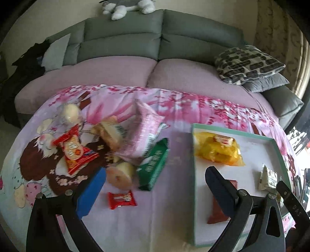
<question>Tell me the distance between the camera and the spot at pixel 138,108.</question>
<answer>19.6 centimetres</answer>
<question>Tell me the distance between the camera and the tray @ 235,133.</question>
<answer>24.5 centimetres</answer>
<question>Tell me the distance between the camera and the green packet @ 153,165.</question>
<answer>16.4 centimetres</answer>
<question>Tell me the distance between the camera and the spot at pixel 178,97.</question>
<answer>36.9 centimetres</answer>
<question>Tell me the distance between the camera and the spot at pixel 119,70.</question>
<answer>55.5 centimetres</answer>
<question>Tell me the distance between the camera and the spot at pixel 110,91.</question>
<answer>37.2 centimetres</answer>
